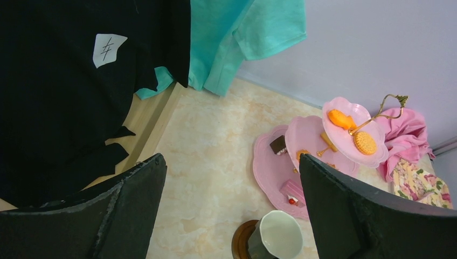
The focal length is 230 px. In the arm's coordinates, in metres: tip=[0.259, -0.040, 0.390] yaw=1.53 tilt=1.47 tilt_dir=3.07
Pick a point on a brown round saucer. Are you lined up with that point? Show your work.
Brown round saucer: pixel (244, 230)
Going straight down, the gripper lands at: (173, 244)
Error right in the image ≈ 0.145 m
Error up in the image ≈ 0.033 m
Image right, in the arm's axes = (cos(yaw), sin(yaw)) = (cos(1.53), sin(1.53)) = (0.041, 0.999)
Image up, in the arm's axes = (-sin(yaw), cos(yaw)) = (-0.999, 0.041)
Move = error right × image right + error up × image up = 0.145 × (0.041, 0.999) + 0.033 × (-0.999, 0.041) = (-0.027, 0.146) m
Goal = tip + move = (0.259, -0.040) + (-0.027, 0.146) = (0.232, 0.106) m
Distance to move = √((-0.027)² + 0.146²) = 0.148 m
Lined up (within 0.02 m)? 0.148 ≥ 0.02, so no
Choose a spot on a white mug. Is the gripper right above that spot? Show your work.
White mug: pixel (275, 242)
Going straight down, the gripper lands at: (173, 244)
Error right in the image ≈ 0.176 m
Error up in the image ≈ 0.001 m
Image right, in the arm's axes = (cos(yaw), sin(yaw)) = (cos(1.53), sin(1.53)) = (0.041, 0.999)
Image up, in the arm's axes = (-sin(yaw), cos(yaw)) = (-0.999, 0.041)
Move = error right × image right + error up × image up = 0.176 × (0.041, 0.999) + 0.001 × (-0.999, 0.041) = (0.006, 0.176) m
Goal = tip + move = (0.259, -0.040) + (0.006, 0.176) = (0.265, 0.136) m
Distance to move = √(0.006² + 0.176²) = 0.176 m
Lined up (within 0.02 m)? 0.176 ≥ 0.02, so no
